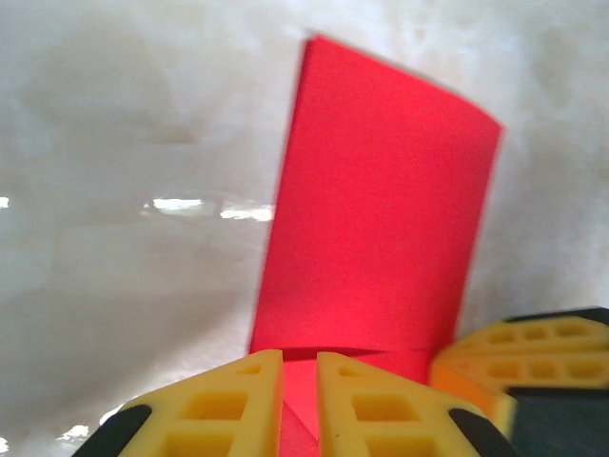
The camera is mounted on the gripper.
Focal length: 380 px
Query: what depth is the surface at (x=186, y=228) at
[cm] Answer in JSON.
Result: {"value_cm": 9.8}
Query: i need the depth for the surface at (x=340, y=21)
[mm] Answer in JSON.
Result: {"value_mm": 112}
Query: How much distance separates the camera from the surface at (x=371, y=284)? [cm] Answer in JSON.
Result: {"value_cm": 13.3}
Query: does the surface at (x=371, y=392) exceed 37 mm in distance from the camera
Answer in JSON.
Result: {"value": true}
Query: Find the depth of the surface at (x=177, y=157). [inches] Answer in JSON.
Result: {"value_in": 3.7}
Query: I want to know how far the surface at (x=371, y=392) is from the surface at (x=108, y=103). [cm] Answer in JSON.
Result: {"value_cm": 8.5}
